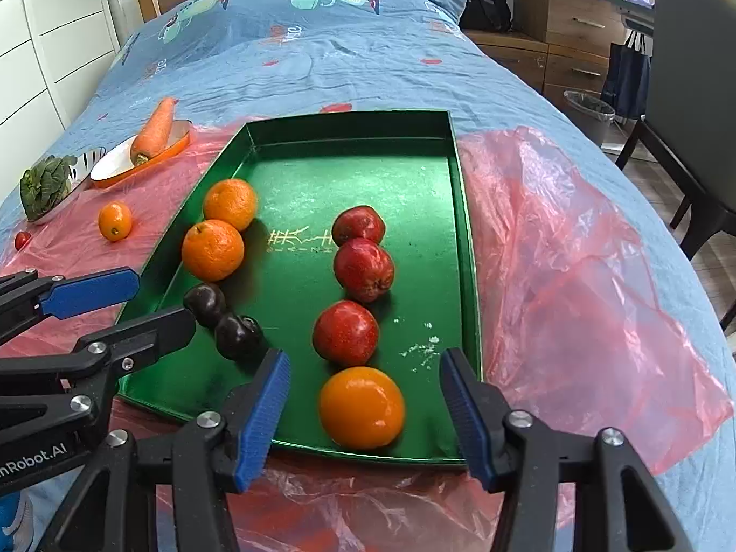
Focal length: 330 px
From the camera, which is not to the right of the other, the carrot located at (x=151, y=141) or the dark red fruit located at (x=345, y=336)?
The carrot
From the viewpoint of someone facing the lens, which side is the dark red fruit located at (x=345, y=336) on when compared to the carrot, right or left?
Left
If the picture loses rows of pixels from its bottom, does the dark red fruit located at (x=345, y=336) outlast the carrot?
No
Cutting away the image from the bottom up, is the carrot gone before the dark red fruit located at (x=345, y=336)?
No
